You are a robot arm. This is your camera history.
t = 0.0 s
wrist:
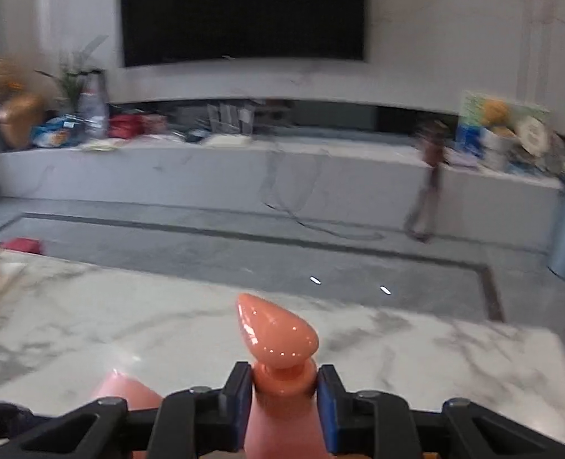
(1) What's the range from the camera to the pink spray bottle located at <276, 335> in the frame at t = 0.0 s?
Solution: 0.4 feet
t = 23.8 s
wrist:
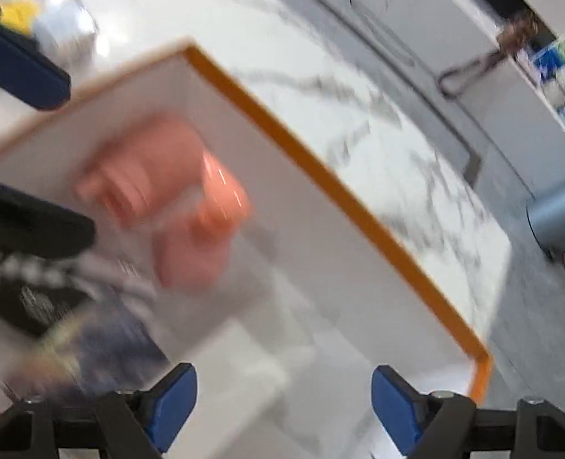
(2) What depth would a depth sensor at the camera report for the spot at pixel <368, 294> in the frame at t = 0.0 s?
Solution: 4.4 feet
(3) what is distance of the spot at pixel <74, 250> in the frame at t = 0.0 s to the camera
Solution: 5.4 feet
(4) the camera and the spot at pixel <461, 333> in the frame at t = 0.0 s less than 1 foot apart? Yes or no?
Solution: No
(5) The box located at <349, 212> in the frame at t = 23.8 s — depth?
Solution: 0.9 feet
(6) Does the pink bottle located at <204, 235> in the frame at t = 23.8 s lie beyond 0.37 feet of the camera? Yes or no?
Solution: Yes
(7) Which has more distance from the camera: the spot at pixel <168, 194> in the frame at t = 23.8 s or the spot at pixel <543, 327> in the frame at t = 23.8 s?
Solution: The spot at pixel <543, 327> in the frame at t = 23.8 s
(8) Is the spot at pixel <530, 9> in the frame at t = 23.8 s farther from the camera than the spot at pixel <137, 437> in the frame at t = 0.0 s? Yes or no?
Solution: Yes
